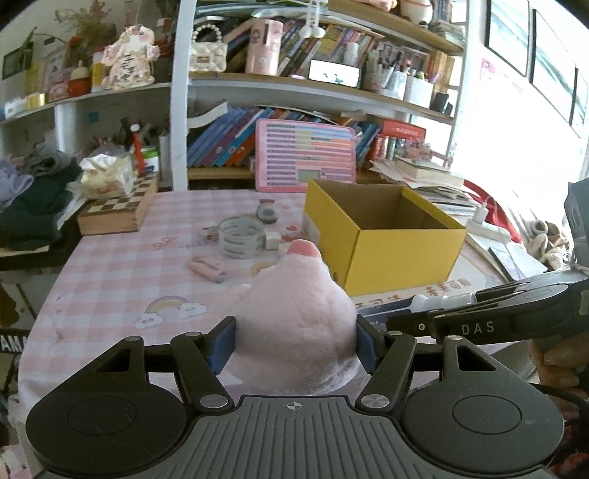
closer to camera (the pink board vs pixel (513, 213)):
The pink board.
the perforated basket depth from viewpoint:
Not visible.
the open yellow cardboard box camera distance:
0.379 m.
